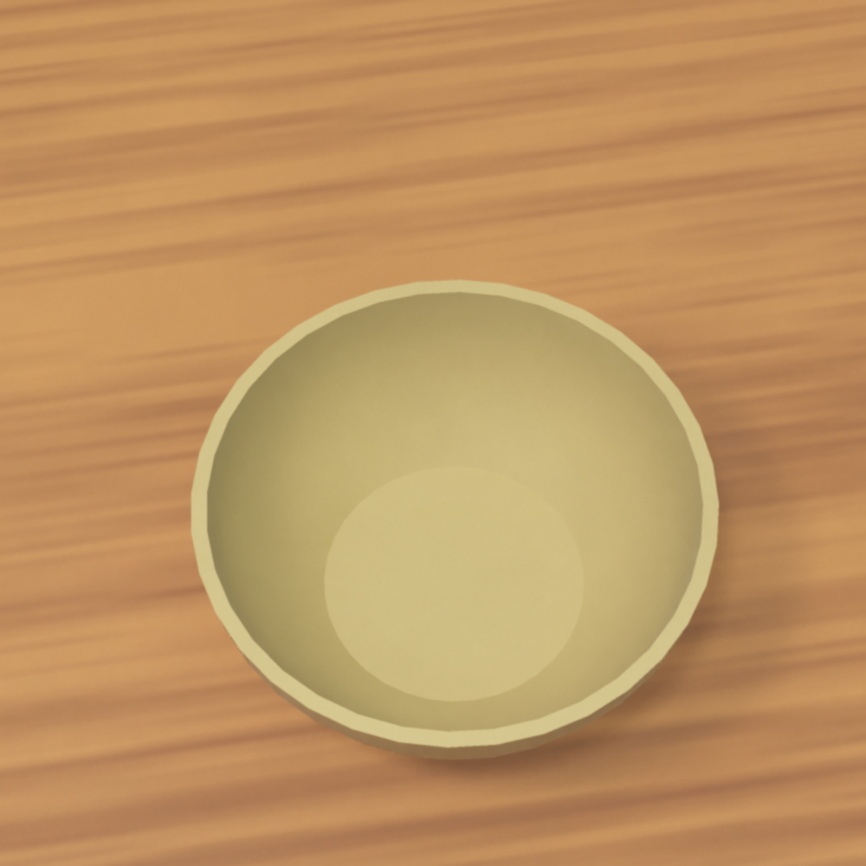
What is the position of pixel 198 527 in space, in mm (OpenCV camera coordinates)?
(-45, 18, 383)

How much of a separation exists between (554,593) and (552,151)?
0.394 feet

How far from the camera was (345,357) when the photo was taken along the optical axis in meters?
0.417

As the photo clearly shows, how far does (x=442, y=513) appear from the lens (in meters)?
0.426

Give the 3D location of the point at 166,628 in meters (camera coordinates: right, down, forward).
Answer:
(-0.056, 0.041, 0.417)

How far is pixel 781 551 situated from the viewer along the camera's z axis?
425 mm

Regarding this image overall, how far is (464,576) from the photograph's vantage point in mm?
419

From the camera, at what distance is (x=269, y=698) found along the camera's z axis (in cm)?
40.9

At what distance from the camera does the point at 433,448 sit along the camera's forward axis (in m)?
0.431

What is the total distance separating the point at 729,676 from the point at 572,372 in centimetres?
7.1

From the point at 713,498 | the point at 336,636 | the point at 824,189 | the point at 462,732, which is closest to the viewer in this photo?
the point at 462,732

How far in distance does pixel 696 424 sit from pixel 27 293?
16.4 centimetres

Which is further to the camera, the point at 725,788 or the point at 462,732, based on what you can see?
the point at 725,788

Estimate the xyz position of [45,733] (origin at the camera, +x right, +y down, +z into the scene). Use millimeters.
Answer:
(-79, 62, 406)

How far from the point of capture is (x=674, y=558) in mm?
398

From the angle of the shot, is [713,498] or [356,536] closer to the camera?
[713,498]

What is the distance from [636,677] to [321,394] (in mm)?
96

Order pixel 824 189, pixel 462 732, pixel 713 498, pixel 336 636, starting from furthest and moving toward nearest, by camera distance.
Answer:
pixel 824 189
pixel 336 636
pixel 713 498
pixel 462 732

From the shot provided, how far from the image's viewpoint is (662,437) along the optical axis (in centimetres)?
40.4

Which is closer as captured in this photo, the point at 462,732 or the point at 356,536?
the point at 462,732

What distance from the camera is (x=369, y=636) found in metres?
0.412

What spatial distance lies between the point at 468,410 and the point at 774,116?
4.68 inches

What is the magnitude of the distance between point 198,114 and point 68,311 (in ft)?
0.208
